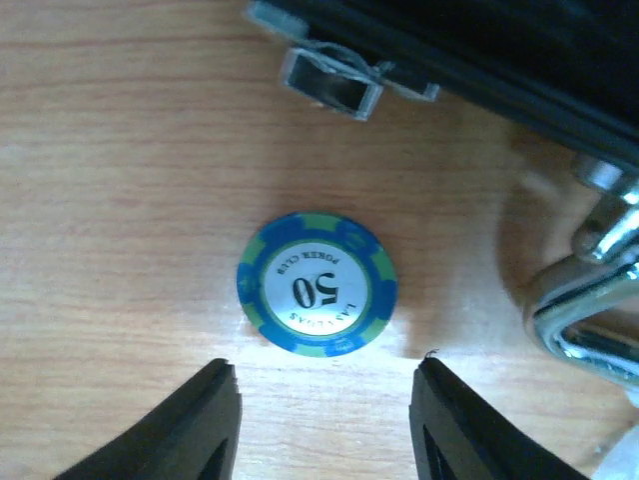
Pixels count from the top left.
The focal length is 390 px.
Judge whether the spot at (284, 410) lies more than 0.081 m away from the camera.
Yes.
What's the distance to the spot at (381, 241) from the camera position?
0.093 m.
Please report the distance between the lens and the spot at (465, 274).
0.093 m.
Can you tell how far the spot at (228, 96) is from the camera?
0.085 m.
